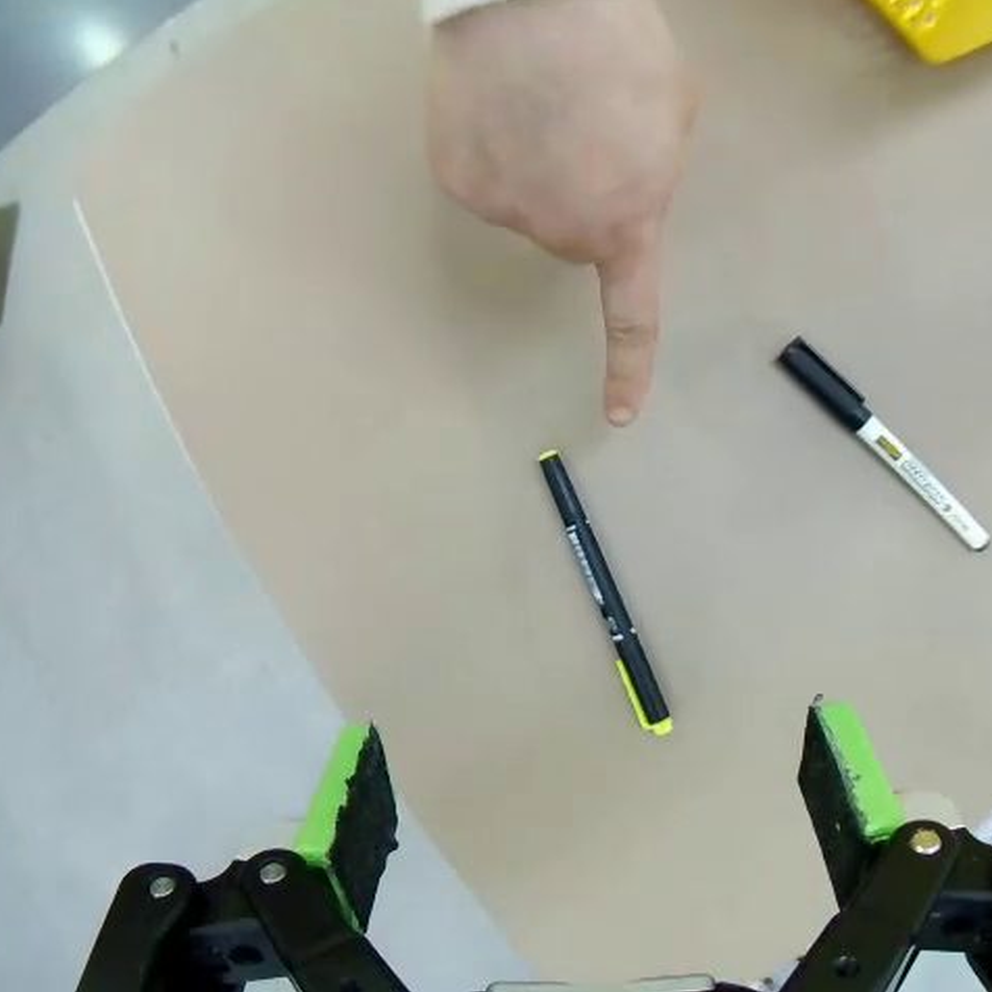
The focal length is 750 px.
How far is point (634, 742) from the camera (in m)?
0.328
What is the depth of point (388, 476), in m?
0.332
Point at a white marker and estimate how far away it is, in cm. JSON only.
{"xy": [807, 367], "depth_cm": 32.8}
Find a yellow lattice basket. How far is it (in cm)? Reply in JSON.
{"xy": [945, 26], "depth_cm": 30.4}
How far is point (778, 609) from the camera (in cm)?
33.2
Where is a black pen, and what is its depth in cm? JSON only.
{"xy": [636, 672], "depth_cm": 32.1}
